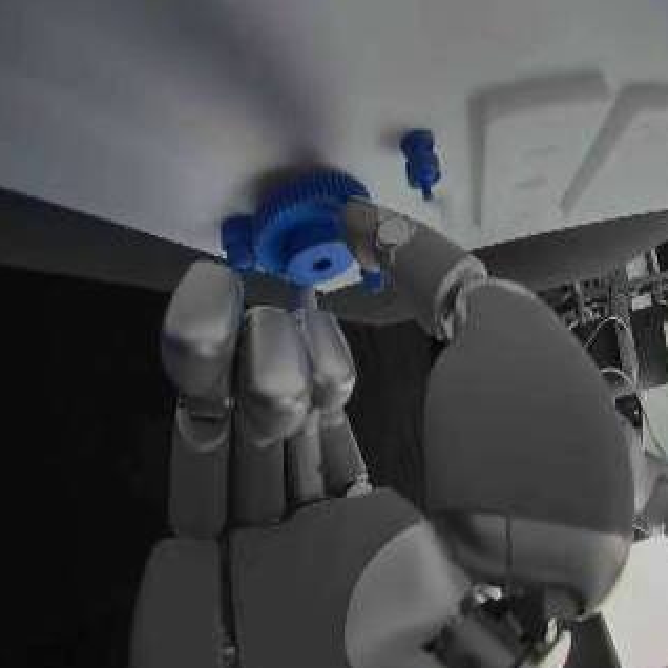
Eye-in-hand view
From the small blue peg at x=421, y=152 to the blue gear at x=307, y=234 it is 6 cm.
The depth of the blue gear at x=307, y=234 is 13 cm.
Looking through the camera, the small blue peg at x=421, y=152 is about 10 cm away.
Depth-wise, of the spot at pixel x=194, y=219 and the spot at pixel x=358, y=122, the nearer is the spot at pixel x=358, y=122.
Given the spot at pixel x=555, y=85 and the spot at pixel x=603, y=217, the farther one from the lens is the spot at pixel x=603, y=217.
The camera's distance to the spot at pixel x=278, y=236 comes out to 13 cm.
Of the spot at pixel x=366, y=133 and the spot at pixel x=618, y=209, nearest the camera position is the spot at pixel x=366, y=133.
The segment joining the spot at pixel x=603, y=217 and the spot at pixel x=278, y=236 has a length of 26 cm.
